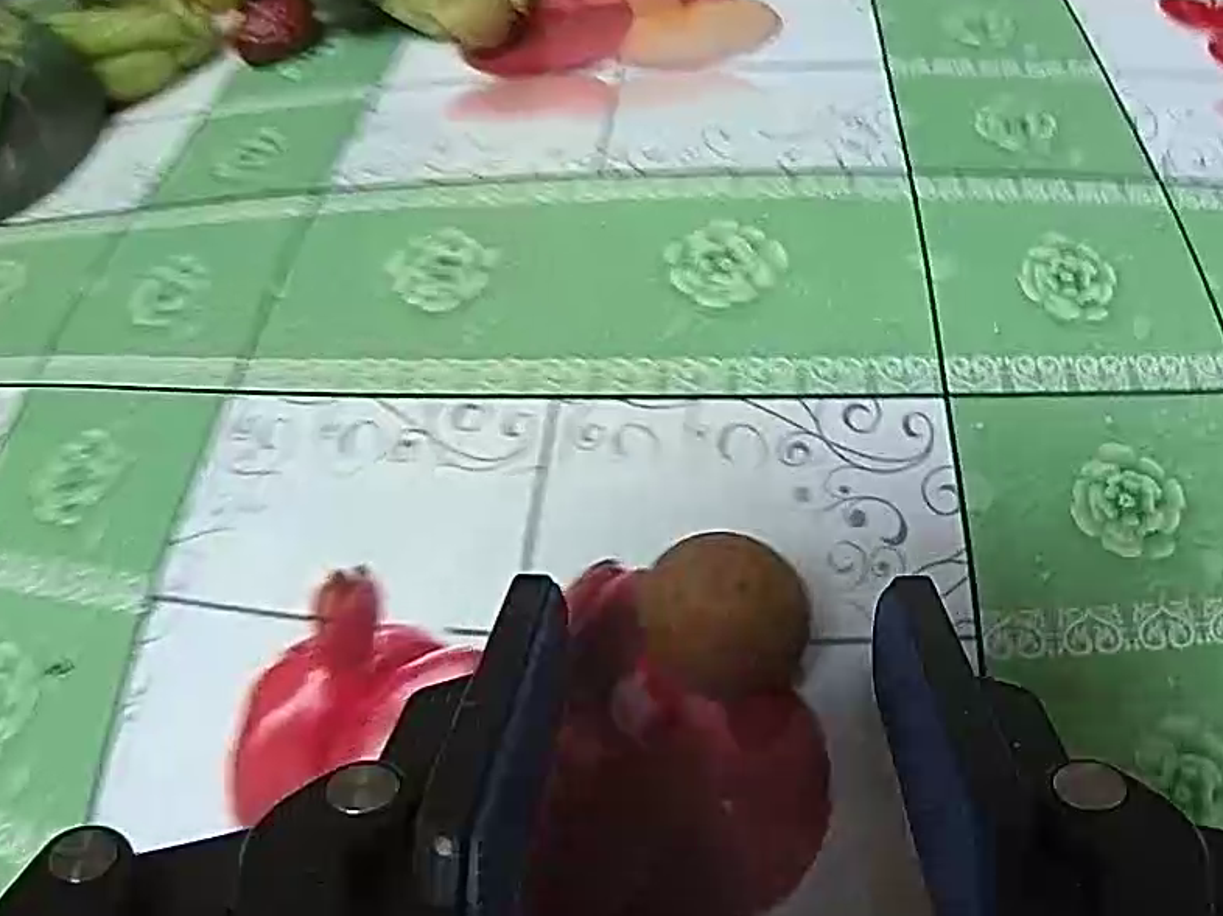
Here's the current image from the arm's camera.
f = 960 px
gripper opening for the small round brown fruit located at (718, 602) (metres): 0.02
